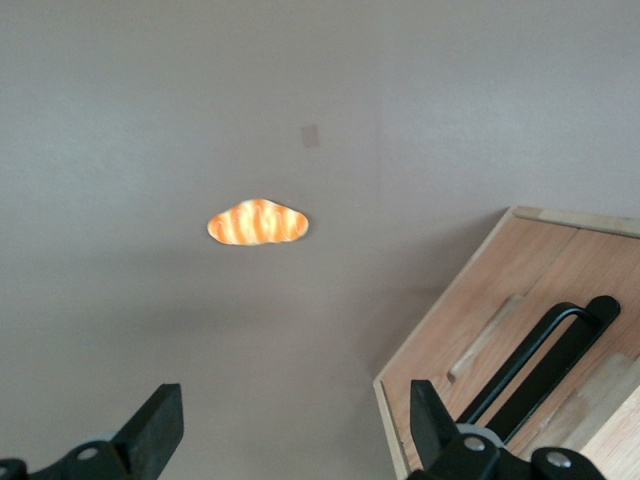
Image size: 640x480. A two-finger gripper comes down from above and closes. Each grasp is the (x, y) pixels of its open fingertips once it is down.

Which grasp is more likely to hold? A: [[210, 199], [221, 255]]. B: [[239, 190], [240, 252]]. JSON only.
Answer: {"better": "B", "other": "slips"}

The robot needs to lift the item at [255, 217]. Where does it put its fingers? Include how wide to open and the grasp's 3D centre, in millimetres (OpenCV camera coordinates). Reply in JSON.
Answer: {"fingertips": [[259, 192], [260, 248]], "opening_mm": 80, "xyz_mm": [-89, -35, 547]}

